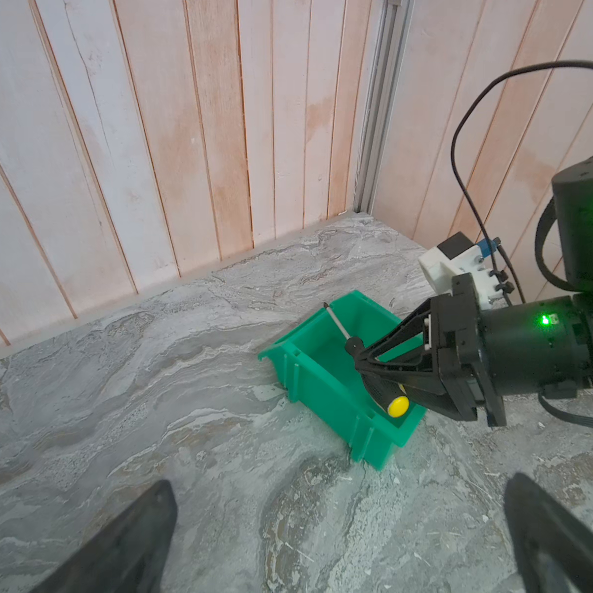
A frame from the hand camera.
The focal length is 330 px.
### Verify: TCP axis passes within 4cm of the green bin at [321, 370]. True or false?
False

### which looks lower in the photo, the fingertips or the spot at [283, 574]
The spot at [283, 574]

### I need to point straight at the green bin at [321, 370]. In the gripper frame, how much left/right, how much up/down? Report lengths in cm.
left: 2.1, then down: 10.7

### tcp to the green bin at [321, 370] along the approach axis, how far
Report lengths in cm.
18.4

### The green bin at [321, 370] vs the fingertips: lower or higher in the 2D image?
Higher

